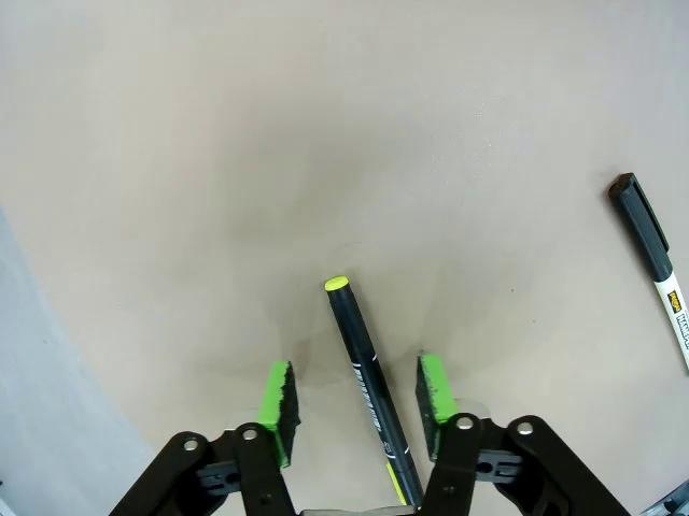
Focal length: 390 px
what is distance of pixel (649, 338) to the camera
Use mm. 147
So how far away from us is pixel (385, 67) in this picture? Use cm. 12.7
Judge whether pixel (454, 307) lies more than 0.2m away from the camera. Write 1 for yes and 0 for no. 0
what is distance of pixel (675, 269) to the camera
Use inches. 5.4
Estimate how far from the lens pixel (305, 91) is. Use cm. 13.1
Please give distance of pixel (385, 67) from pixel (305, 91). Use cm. 3.0
